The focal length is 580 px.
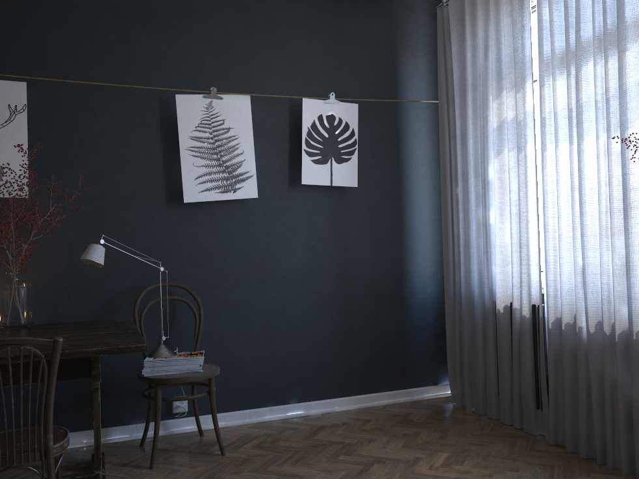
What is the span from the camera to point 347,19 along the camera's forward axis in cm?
405

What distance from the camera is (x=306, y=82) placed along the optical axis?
154 inches

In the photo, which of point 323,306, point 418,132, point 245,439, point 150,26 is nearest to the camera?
point 245,439

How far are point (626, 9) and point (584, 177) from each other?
2.55ft

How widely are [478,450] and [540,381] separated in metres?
0.54

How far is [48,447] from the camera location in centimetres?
201

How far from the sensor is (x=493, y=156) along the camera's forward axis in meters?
3.60

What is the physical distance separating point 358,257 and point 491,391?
1228 mm

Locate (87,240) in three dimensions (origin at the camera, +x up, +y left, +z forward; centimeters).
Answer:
(-1, 136, 338)

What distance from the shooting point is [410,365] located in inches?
163

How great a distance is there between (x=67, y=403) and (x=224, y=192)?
153cm

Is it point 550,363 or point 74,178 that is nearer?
point 550,363

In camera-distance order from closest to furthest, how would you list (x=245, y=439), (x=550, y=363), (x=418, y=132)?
1. (x=550, y=363)
2. (x=245, y=439)
3. (x=418, y=132)

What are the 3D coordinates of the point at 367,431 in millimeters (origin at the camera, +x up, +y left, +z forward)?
(-1144, -285, 3417)

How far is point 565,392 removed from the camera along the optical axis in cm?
296

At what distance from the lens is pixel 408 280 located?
4155mm

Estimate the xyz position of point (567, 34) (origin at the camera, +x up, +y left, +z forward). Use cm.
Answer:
(104, -126, 292)

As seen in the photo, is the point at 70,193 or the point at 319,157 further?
the point at 319,157

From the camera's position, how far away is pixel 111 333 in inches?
105

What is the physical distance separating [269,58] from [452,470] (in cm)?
272

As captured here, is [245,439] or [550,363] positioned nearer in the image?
[550,363]

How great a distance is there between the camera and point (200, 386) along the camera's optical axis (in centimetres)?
359

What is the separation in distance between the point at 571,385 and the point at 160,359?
2.15m
